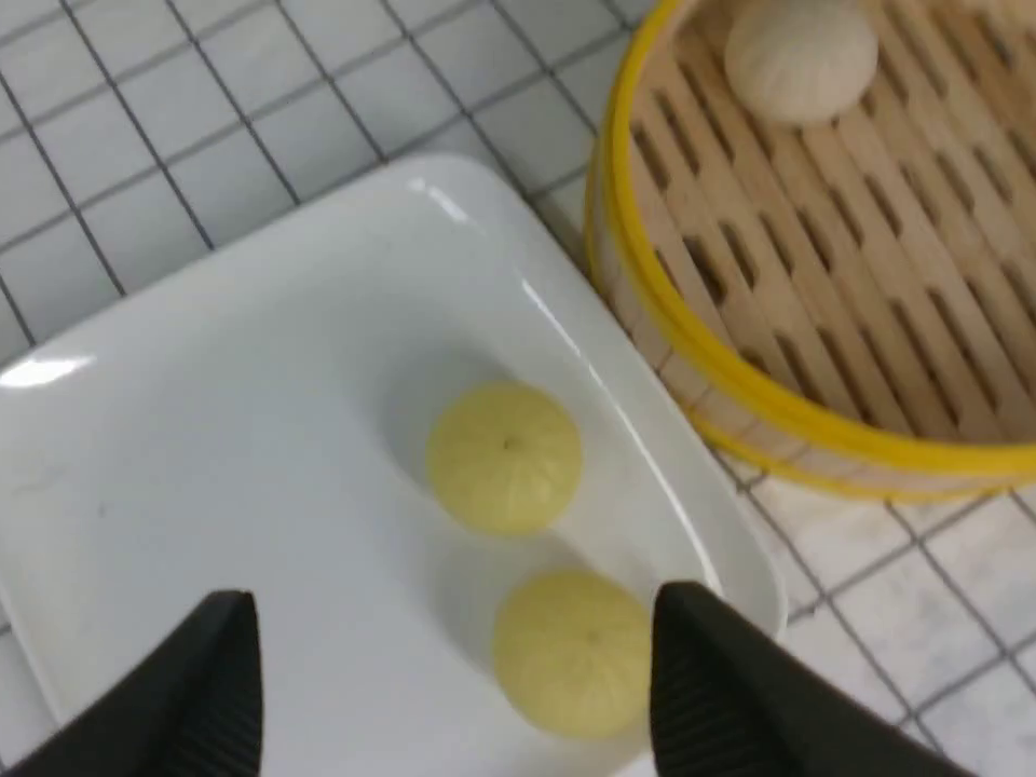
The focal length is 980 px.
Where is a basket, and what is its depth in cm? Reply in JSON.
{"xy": [834, 262], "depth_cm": 35.4}
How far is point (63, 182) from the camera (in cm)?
43.1
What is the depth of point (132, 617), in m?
0.363
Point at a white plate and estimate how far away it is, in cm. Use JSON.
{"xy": [187, 454], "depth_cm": 37.9}
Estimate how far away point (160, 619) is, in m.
0.362
